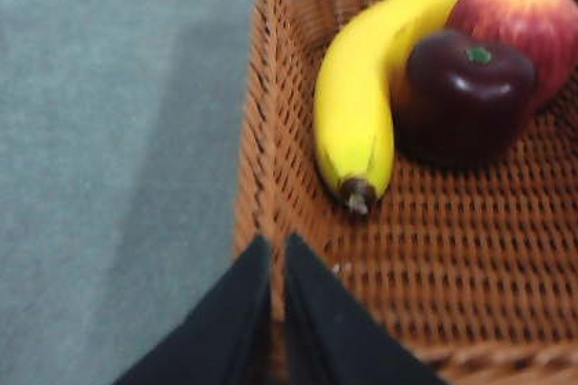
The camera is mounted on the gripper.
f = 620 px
Q1. Does the dark purple-red apple have a width below 2.6 centimetres?
A1. no

Q2. Camera directions only: what left/right, up/down and forward/back move takes the dark purple-red apple @ column 464, row 95 to the wicker basket @ column 516, row 311?
A2. right by 1.1 centimetres, down by 8.1 centimetres and back by 3.0 centimetres

Q3. Horizontally in the photo, is the path from the wicker basket @ column 516, row 311 to the banana to the right or to the left?
A3. left

Q4. To get the dark purple-red apple to the red-orange fruit @ column 523, row 20, which way does it have to go in the frame: down or up?
A4. up

Q5. Given the location of the banana @ column 357, row 95, what camera-frame translation (left/right, up/down, forward/back) would bring the red-orange fruit @ column 523, row 20 to it?
A5. left by 8.2 centimetres, down by 3.7 centimetres and back by 1.7 centimetres

